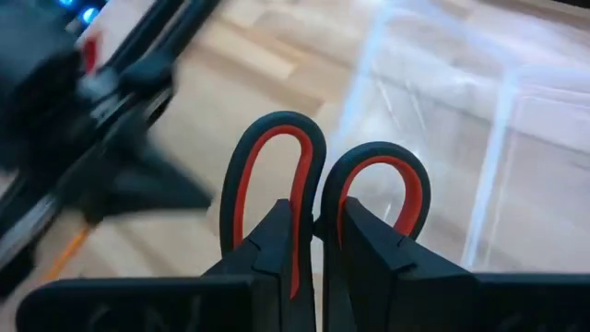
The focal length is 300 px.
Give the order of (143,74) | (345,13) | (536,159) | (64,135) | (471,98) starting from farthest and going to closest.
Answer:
(345,13) → (471,98) → (536,159) → (143,74) → (64,135)

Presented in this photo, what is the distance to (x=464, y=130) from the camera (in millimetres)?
266

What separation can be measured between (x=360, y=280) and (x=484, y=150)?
23.3cm

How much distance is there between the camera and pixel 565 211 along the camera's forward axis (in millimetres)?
227

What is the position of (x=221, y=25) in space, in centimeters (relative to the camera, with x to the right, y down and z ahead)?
(-9.3, -18.1, 38.7)

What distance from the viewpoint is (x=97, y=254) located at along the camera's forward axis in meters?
0.334

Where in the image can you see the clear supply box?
(462,120)

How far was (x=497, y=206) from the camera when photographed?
0.791 ft

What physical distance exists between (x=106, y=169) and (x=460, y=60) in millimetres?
313

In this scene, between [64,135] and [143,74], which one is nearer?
[64,135]

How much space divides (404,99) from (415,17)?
0.096 meters

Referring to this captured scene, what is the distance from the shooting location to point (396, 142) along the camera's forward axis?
27.8 cm

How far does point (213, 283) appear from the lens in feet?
0.110

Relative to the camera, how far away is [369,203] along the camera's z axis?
270 millimetres

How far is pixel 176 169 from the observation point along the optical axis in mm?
222

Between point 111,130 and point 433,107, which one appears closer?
point 111,130

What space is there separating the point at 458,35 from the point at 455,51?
1.8 cm

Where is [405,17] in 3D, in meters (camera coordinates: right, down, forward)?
(0.118, -0.156, 0.317)
